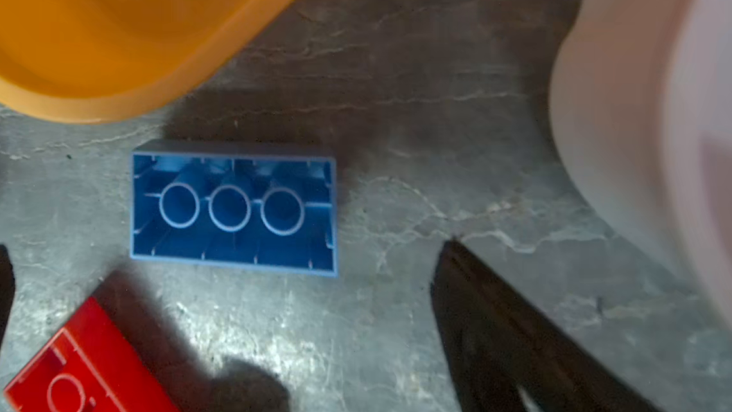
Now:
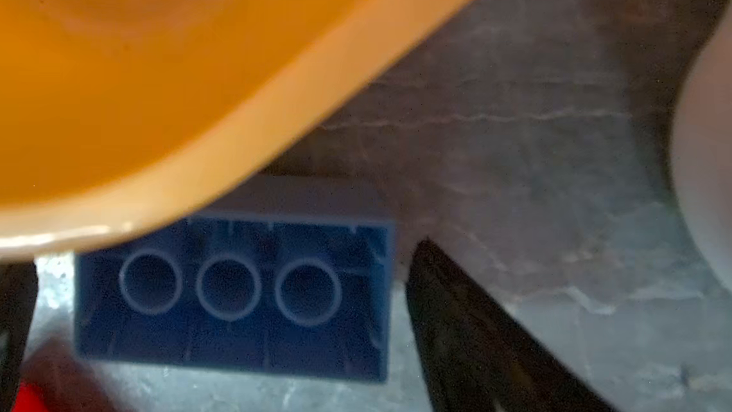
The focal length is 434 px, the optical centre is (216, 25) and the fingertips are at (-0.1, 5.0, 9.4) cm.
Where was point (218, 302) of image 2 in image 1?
[223, 219]
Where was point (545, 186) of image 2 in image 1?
[468, 151]
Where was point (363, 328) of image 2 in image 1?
[321, 237]
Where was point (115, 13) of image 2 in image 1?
[159, 33]
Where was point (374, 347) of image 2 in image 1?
[328, 248]
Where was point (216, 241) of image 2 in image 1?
[220, 176]
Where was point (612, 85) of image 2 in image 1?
[510, 74]
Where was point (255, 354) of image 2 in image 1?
[248, 257]
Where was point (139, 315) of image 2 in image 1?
[172, 229]
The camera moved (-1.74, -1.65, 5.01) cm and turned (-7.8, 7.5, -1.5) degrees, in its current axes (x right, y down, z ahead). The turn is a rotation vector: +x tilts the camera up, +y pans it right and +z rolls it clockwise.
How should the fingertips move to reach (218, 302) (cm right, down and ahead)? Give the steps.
In image 1: (223, 219)
Lens distortion: small
Without the rotation = (223, 219) rotated by (7.8, -7.5, 1.5) degrees = (163, 152)
Parallax in y = 152 - 302 = -150 px
Pixels from centre = 152 - 25 = 127 px
Depth = (focal length × move down - pixels from centre × move ahead) / parallax = (434 × (-1.65) - 127 × 5.01) / (-150) = (-716.1 - 636.27) / (-150) = -1352.37 / (-150) = 9.0 cm
Right of the camera ≈ 0.0 cm
Down from the camera ≈ 5.4 cm
From the fingertips = (right, down, depth) - fingertips = (0.0, 5.4, 9.0) - (-0.1, 5.0, 9.4) = (0.1, 0.4, -0.4) cm
Would closing now pinch that exact spot? yes
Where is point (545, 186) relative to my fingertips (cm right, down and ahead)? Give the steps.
In image 1: (468, 151)
Lens distortion: small
Without the rotation = (468, 151) rotated by (7.8, -7.5, 1.5) degrees = (389, 88)
Parallax in x = 389 - 545 = -156 px
Pixels from centre = 389 - 216 = 173 px
Depth = (focal length × move right - pixels from centre × move ahead) / parallax = (434 × (-1.74) - 173 × 5.01) / (-156) = (-755.16 - 866.73) / (-156) = -1621.89 / (-156) = 10.4 cm
Right of the camera ≈ 7.9 cm
Down from the camera ≈ 3.6 cm
From the fingertips = (right, down, depth) - fingertips = (7.9, 3.6, 10.4) - (-0.1, 5.0, 9.4) = (8.0, -1.4, 1.0) cm
Would closing now pinch that exact spot? no
